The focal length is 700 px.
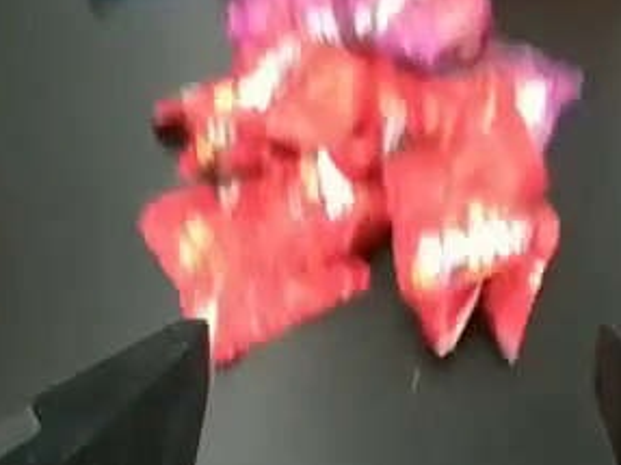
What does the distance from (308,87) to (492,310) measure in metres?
0.12

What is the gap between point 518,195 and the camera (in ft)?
0.90

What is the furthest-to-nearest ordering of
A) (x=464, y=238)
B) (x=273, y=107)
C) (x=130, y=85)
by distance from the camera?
(x=130, y=85)
(x=273, y=107)
(x=464, y=238)

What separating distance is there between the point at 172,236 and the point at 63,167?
0.08 metres

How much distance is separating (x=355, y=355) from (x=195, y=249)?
0.266ft

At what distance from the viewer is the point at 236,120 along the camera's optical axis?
299 mm

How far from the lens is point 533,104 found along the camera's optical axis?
313 millimetres

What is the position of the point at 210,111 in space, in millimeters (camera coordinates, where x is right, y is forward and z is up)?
(-42, 305, 52)

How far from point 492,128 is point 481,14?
60 mm

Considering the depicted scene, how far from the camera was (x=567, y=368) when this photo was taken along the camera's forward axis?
0.26 metres

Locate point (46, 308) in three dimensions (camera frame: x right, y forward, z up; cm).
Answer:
(-11.0, 29.8, -3.2)

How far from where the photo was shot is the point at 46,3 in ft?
1.37

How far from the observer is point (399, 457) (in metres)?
0.24

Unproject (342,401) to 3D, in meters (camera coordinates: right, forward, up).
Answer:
(0.012, 0.259, -0.062)

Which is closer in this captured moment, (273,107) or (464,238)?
(464,238)

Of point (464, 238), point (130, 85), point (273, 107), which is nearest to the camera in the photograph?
point (464, 238)

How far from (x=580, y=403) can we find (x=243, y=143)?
0.17 meters

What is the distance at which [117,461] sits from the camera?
0.242 feet

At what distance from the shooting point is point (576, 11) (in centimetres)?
36.6

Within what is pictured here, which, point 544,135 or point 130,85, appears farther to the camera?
point 130,85

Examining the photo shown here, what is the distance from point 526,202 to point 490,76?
0.259ft

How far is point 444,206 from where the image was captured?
265 mm
